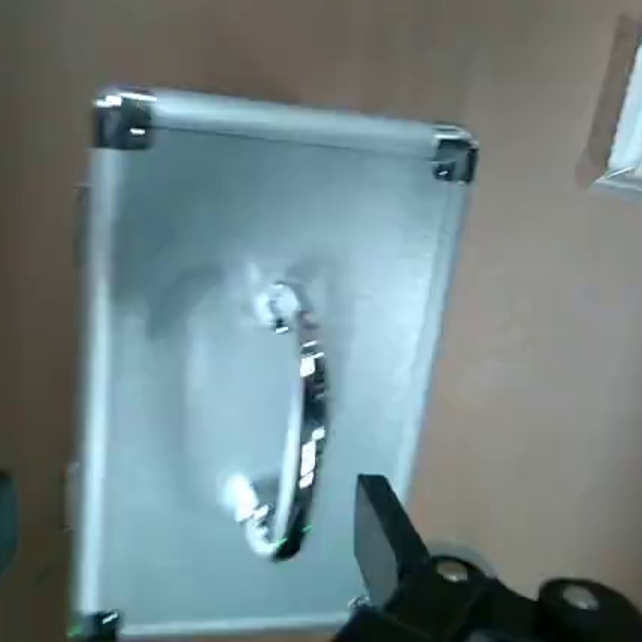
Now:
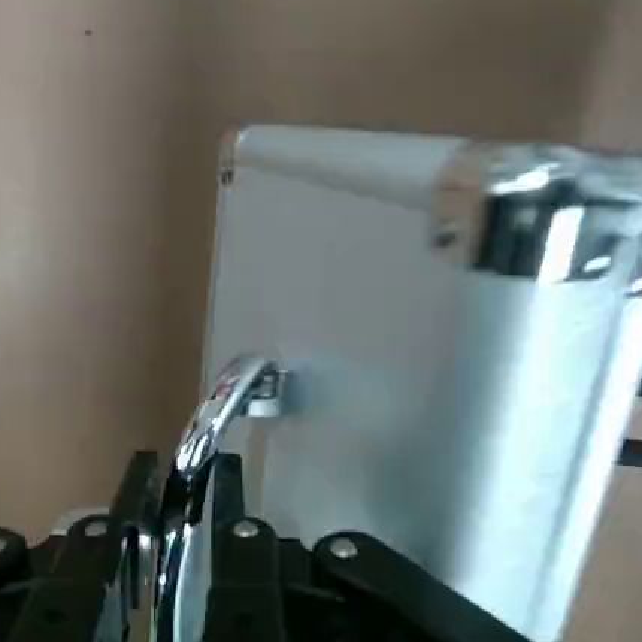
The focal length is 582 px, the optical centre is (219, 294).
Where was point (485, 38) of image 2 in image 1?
[273, 10]
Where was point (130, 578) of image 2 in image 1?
on the gripper
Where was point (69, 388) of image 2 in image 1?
out of view
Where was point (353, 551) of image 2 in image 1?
on the gripper
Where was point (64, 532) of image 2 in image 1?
on the gripper
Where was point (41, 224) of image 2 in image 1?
out of view
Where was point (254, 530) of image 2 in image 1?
on the gripper
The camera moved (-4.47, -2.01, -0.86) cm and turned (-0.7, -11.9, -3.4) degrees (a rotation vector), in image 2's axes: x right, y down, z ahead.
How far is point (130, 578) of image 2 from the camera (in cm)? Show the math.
In image 1: it moves with the camera, so can't triangulate
Estimated depth ≈ 11.7 cm
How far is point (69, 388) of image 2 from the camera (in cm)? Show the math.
In image 1: out of view, so can't triangulate
Estimated depth ≈ 41.8 cm
